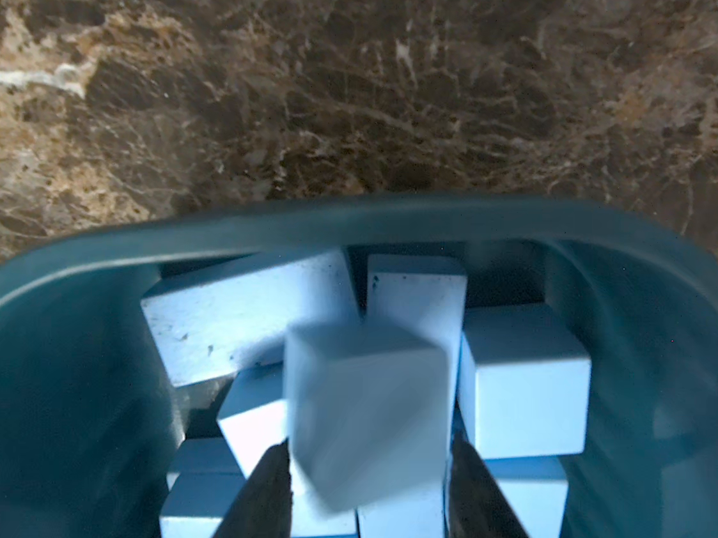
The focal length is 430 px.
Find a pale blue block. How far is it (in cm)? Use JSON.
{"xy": [221, 314], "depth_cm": 12.4}
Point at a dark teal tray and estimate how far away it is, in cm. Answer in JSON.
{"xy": [42, 407], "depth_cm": 10.1}
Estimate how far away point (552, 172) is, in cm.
13.2
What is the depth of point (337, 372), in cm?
10.3
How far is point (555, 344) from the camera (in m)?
0.12
